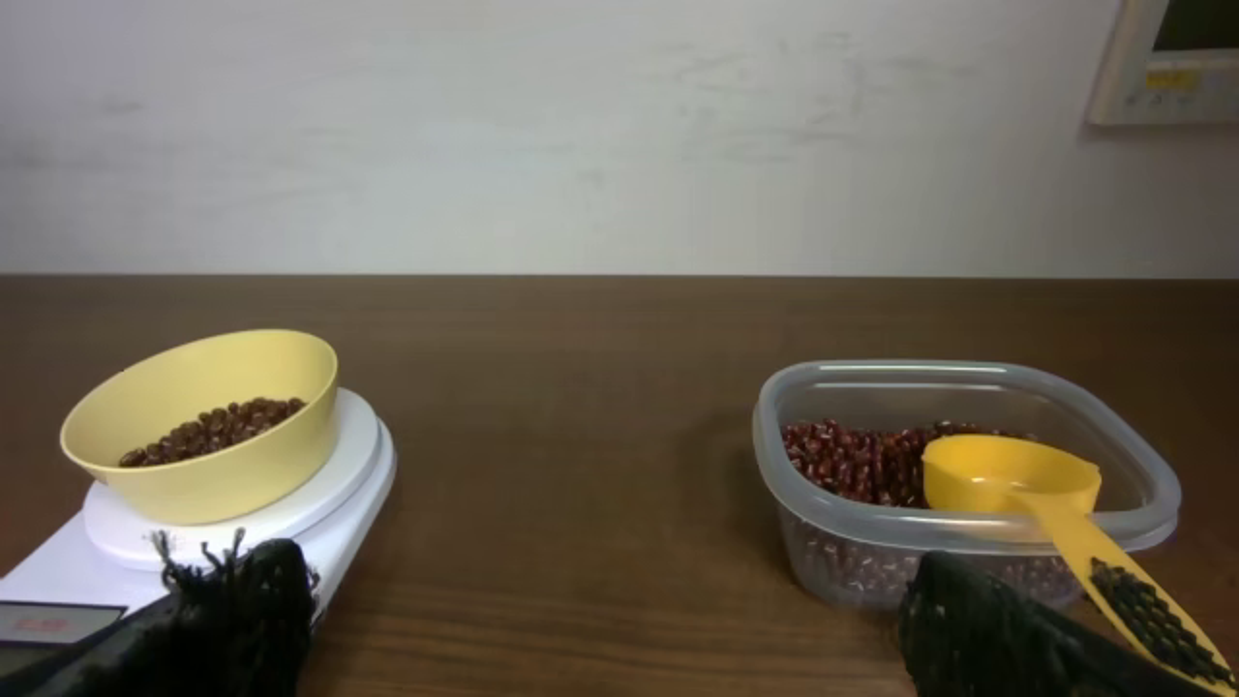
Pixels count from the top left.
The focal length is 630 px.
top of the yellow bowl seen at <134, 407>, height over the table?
0.083 m

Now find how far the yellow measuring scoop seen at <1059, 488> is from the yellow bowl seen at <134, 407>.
0.443 m

